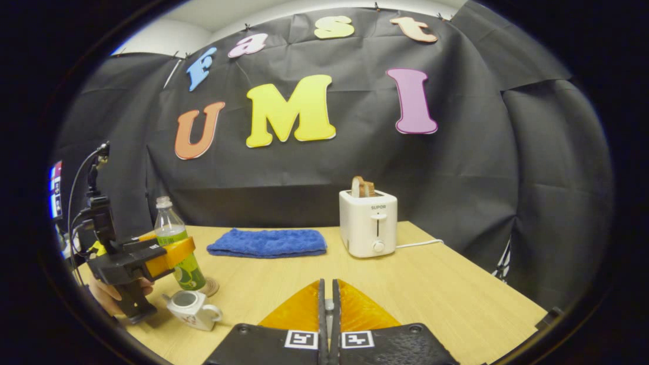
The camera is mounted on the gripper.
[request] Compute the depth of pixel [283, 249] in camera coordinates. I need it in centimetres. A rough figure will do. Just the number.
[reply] 46
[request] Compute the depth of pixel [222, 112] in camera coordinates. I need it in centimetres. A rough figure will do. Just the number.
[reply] 71
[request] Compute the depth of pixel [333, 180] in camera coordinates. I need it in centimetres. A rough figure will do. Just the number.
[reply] 64
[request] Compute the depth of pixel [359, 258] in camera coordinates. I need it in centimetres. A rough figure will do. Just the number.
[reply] 42
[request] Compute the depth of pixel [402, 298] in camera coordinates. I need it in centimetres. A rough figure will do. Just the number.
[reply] 24
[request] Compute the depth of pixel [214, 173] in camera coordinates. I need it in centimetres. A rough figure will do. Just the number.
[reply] 70
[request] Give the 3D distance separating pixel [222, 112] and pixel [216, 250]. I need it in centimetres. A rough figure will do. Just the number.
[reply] 65
